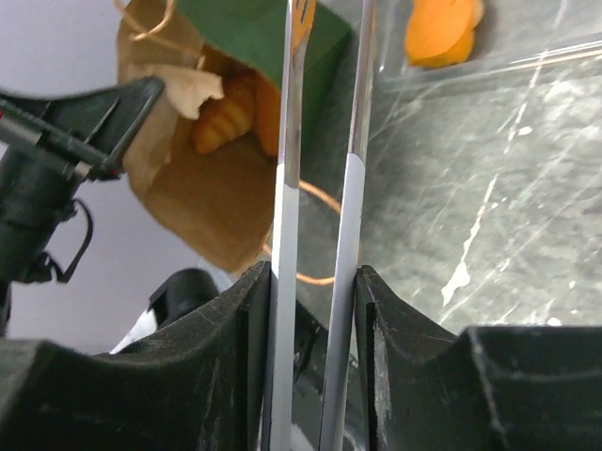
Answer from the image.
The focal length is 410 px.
<question>How far would my fingertips travel in a straight line to get to the striped croissant? Give it in meters. Tell me briefly.</question>
<answer>About 0.359 m.</answer>
<question>What's the along-axis gap between the gripper tips and the brown paper at 206,193? Give it in meters. Tell me briefly.</question>
<answer>Estimated 0.213 m.</answer>
<question>Quick one: lateral offset from the jaws to the brown paper at 206,193? Give it in meters. Tell me briefly.</question>
<answer>Just about 0.125 m left.</answer>
